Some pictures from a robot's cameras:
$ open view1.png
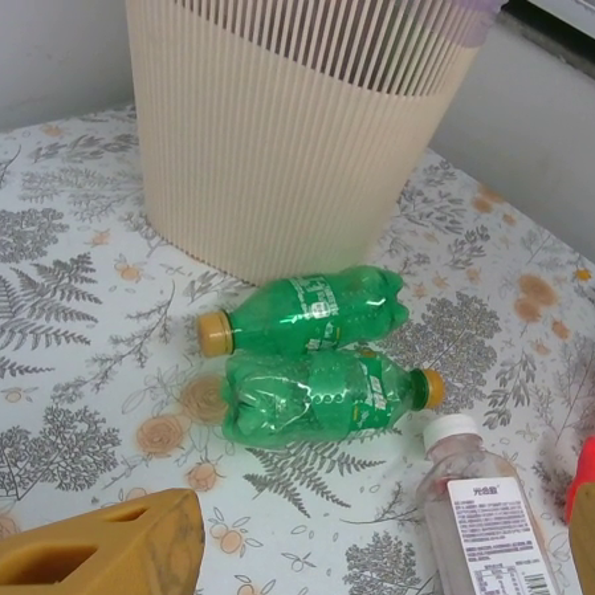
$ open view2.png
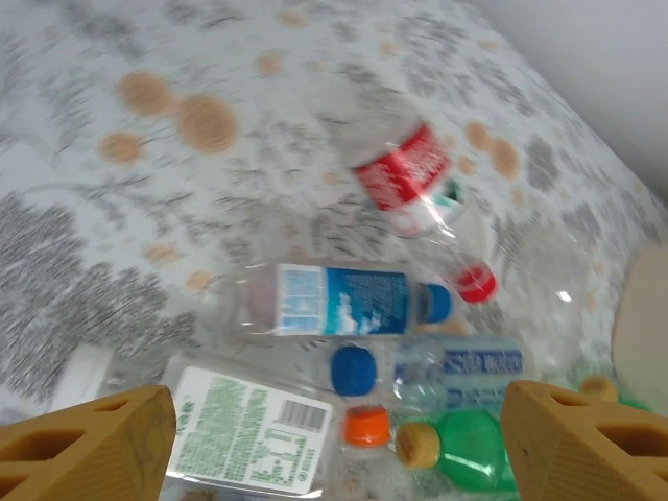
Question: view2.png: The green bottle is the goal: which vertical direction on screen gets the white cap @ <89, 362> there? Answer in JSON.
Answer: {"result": "down"}

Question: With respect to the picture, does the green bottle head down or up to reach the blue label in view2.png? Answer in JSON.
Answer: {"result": "up"}

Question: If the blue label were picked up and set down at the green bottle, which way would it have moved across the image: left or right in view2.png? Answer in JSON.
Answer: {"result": "right"}

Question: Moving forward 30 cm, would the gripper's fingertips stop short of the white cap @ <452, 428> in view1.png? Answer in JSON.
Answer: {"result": false}

